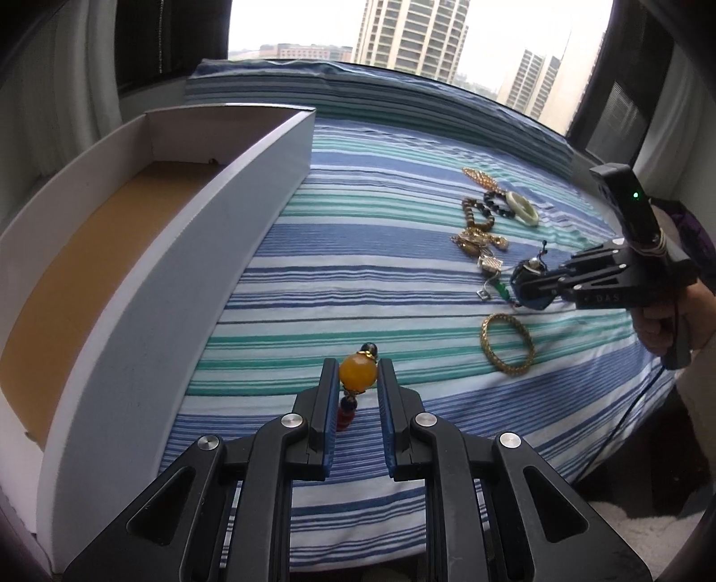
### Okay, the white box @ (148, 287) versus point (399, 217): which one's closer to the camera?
white box @ (148, 287)

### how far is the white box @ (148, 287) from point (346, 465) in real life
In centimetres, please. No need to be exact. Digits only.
16

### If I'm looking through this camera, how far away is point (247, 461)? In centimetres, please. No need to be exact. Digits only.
6

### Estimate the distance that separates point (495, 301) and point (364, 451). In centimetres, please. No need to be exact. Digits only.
21

